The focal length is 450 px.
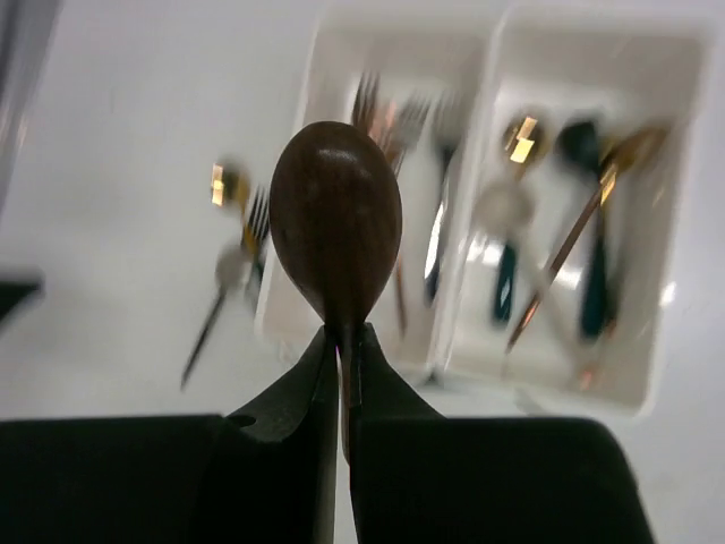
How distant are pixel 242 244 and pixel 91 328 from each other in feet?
0.67

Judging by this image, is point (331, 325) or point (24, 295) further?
point (24, 295)

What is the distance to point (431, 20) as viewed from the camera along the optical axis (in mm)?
347

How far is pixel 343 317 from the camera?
128 mm

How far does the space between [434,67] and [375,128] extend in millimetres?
76

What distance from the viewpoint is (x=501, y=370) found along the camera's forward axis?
1.275 feet

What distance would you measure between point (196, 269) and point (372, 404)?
420mm

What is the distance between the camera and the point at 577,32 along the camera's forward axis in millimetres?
331

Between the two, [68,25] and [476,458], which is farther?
[68,25]

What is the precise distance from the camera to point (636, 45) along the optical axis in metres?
0.33

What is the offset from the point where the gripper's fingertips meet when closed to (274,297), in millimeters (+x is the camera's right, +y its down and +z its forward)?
(-66, -2, 205)

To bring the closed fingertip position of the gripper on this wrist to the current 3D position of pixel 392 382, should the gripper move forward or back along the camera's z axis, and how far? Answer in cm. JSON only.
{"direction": "back", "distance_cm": 5.6}

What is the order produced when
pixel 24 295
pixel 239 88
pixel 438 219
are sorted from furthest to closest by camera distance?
pixel 239 88 → pixel 438 219 → pixel 24 295

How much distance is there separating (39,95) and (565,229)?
1.947 ft

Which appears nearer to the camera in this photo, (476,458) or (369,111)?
(476,458)

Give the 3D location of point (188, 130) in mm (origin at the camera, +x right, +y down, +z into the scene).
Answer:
(-186, -152, 470)

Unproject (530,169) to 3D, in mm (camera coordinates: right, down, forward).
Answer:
(143, -91, 384)

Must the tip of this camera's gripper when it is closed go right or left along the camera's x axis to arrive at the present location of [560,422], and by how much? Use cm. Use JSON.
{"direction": "right", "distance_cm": 2.0}

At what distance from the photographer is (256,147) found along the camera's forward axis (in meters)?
0.45

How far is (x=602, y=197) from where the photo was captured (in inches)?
14.36

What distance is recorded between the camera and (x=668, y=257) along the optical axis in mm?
284

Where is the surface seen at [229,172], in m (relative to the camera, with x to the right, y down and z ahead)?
(-0.138, -0.104, 0.455)

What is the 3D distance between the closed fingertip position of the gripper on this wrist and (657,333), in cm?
23.4

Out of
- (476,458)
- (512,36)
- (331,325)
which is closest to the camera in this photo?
(476,458)

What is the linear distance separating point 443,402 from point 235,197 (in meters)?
0.28

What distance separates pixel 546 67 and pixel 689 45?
0.10 meters

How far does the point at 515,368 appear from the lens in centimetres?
38.5
